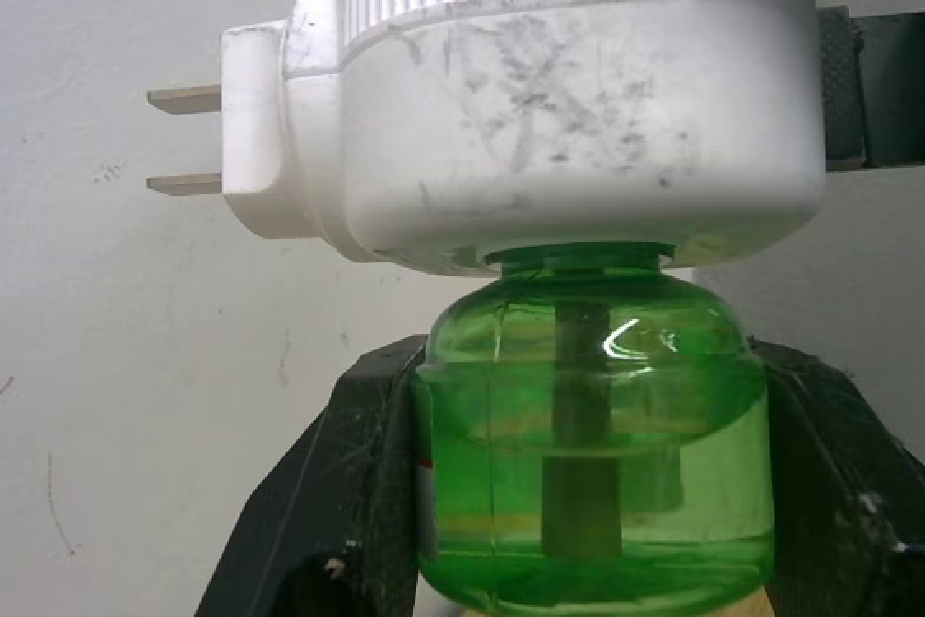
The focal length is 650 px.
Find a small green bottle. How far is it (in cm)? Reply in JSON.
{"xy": [593, 387], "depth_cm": 6.6}
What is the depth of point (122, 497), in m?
0.182
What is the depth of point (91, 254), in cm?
16.6
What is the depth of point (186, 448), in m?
0.197
